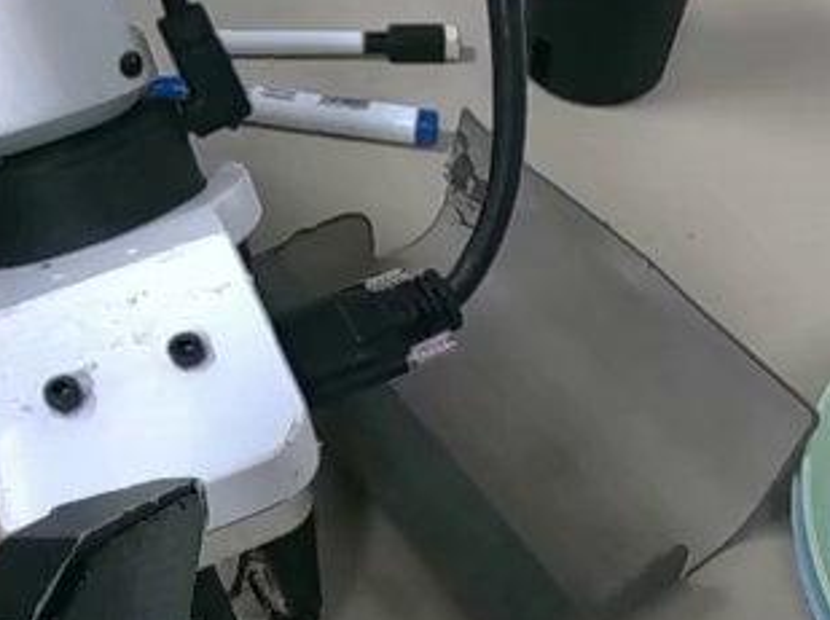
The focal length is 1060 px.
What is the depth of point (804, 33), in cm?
44.5
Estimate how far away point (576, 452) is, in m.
0.301
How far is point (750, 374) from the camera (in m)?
0.290
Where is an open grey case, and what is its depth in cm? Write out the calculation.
Pixel: (578, 425)
Edges: (436, 567), (684, 294)
Size in the image = sqrt((684 - 436)^2 + (567 - 294)^2) = 369 px
Real size ≈ 10.4 cm
Distance = focal length * real size / size in the image = 1060 * 10.4 / 369 = 29.9 cm
